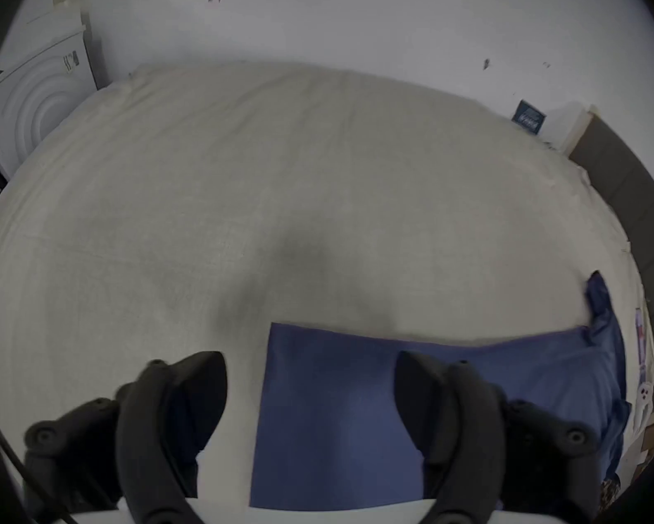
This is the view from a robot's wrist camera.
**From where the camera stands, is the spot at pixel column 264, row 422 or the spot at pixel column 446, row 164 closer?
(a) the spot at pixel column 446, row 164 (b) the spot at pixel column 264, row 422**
(b)

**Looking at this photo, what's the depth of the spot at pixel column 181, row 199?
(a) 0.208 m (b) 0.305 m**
(a)

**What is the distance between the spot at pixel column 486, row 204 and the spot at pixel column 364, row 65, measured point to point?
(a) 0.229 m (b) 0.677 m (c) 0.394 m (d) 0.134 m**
(b)

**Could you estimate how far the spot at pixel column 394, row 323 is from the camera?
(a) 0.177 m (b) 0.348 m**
(a)

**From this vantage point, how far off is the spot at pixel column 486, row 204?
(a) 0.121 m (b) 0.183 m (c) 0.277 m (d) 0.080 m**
(c)

